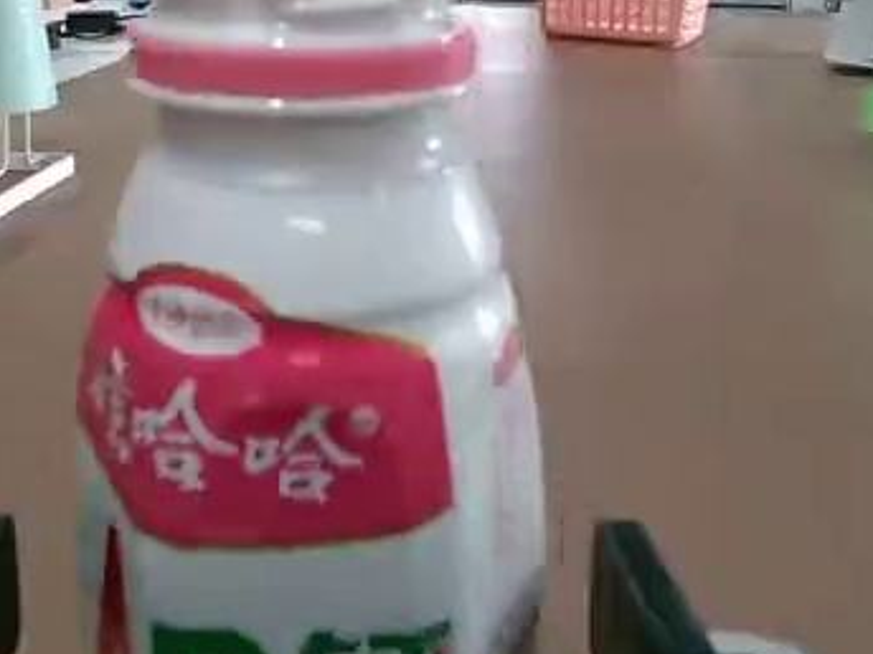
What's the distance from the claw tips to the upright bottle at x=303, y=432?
6.3 cm.
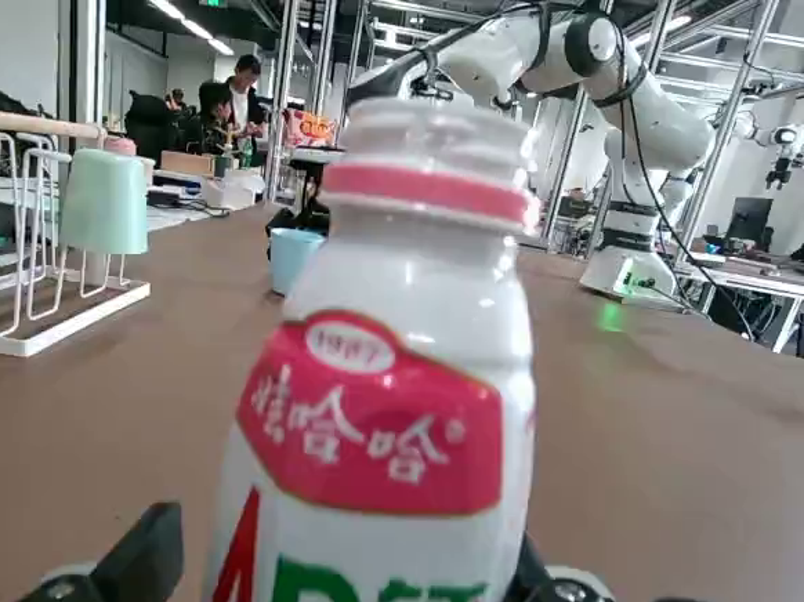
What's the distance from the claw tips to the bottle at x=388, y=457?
8.7 cm.
